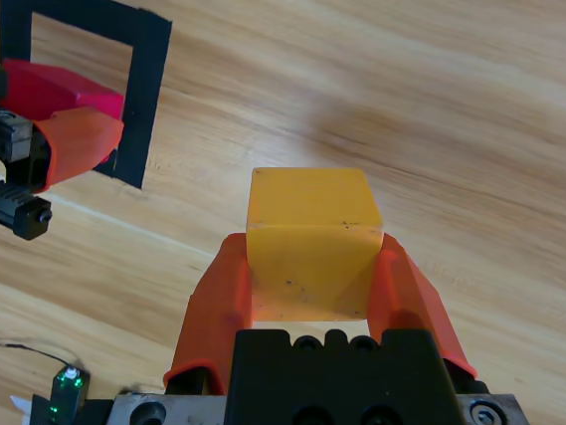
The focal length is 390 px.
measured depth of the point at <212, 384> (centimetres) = 8.8
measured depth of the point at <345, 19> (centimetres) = 20.0
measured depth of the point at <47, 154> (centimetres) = 15.7
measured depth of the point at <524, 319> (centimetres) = 24.1
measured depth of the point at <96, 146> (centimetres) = 19.0
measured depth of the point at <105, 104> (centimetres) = 20.7
